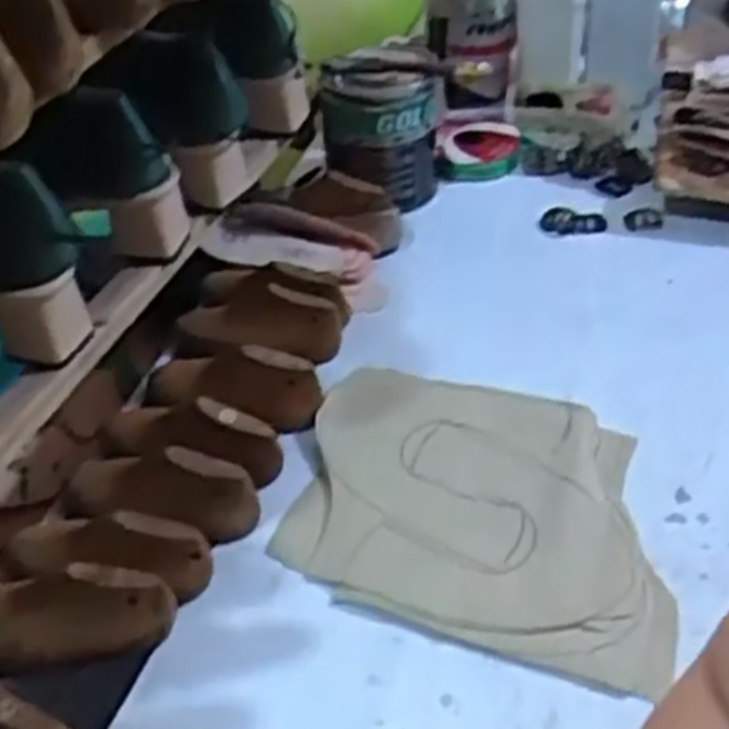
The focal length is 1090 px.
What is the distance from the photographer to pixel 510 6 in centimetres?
110.0

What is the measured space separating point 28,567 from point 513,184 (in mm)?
594

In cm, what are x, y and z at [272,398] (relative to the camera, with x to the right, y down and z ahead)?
(-6.7, 2.4, 79.0)

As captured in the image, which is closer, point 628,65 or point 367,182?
point 367,182

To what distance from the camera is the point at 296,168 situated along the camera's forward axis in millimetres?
1091

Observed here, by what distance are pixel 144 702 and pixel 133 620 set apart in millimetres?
47

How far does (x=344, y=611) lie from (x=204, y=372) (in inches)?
8.79

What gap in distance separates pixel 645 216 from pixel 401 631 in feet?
1.630

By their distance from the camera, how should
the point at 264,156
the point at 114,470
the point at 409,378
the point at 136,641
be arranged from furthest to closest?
the point at 264,156 → the point at 409,378 → the point at 114,470 → the point at 136,641

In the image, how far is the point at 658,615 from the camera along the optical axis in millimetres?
680

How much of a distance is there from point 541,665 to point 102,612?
0.263 m

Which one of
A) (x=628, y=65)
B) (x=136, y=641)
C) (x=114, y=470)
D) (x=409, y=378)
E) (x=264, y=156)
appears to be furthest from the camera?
(x=628, y=65)

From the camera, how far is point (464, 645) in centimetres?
67.8

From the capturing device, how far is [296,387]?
31.26 inches

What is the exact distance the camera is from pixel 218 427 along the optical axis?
2.459ft

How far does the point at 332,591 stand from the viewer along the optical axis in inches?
27.99

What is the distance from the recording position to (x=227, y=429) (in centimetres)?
75.1

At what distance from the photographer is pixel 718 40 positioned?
120.2cm

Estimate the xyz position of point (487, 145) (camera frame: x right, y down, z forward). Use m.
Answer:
(0.126, -0.224, 1.104)

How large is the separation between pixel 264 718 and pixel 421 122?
1.819 feet

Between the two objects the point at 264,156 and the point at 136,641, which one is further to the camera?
the point at 264,156

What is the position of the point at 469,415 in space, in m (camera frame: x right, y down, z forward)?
(0.078, 0.037, 0.824)

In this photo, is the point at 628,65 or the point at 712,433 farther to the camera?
the point at 628,65
